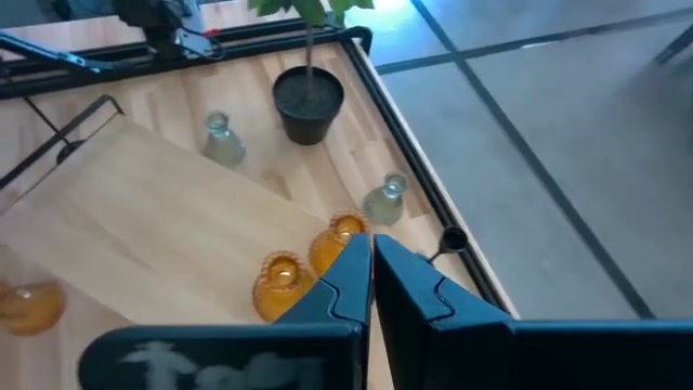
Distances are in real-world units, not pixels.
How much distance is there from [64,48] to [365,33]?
2.015 feet

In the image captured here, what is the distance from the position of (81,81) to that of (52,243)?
0.415m

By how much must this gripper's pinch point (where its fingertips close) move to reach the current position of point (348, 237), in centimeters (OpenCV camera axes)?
(-0.8, 2.4, 23.4)

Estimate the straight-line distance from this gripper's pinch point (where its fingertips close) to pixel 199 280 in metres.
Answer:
0.333

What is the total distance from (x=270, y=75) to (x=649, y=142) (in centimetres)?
237.1

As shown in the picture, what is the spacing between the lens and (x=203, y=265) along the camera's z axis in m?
0.393

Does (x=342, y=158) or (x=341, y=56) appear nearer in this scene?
(x=342, y=158)

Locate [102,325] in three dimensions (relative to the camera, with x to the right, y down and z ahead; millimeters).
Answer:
(-333, 181, 480)

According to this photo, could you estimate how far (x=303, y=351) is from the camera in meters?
0.034

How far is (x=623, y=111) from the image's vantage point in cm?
218.0

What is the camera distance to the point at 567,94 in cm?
218.8

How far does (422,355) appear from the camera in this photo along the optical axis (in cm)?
6.7

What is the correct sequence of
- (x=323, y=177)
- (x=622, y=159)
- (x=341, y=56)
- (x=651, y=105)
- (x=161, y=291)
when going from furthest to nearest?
1. (x=651, y=105)
2. (x=622, y=159)
3. (x=341, y=56)
4. (x=323, y=177)
5. (x=161, y=291)

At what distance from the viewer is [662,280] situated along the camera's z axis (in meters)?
1.654

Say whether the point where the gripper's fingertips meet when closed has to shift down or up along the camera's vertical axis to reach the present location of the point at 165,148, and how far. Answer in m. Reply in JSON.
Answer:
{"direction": "up", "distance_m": 0.076}

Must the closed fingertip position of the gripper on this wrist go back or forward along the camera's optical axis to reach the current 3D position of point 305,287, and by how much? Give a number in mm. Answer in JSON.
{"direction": "forward", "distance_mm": 211}

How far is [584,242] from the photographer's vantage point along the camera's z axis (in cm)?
169.4

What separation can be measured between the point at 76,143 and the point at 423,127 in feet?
5.258

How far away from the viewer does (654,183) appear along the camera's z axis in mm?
1927

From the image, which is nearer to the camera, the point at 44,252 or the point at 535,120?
the point at 44,252

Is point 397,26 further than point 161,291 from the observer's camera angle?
Yes

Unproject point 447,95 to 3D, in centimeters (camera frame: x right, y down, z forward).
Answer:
(59.1, -56.5, 204.3)

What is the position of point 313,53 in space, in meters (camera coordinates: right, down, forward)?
(-0.071, -0.310, 0.782)

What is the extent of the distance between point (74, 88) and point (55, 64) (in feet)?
0.184

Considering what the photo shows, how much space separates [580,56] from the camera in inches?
93.88

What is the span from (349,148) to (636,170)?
206.7 cm

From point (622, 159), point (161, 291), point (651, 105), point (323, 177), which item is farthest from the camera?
point (651, 105)
